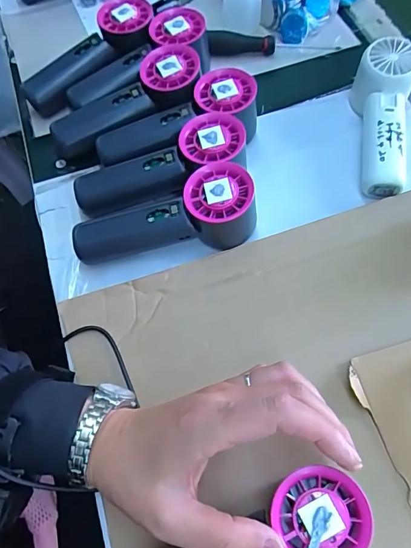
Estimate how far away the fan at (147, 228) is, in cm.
35.4
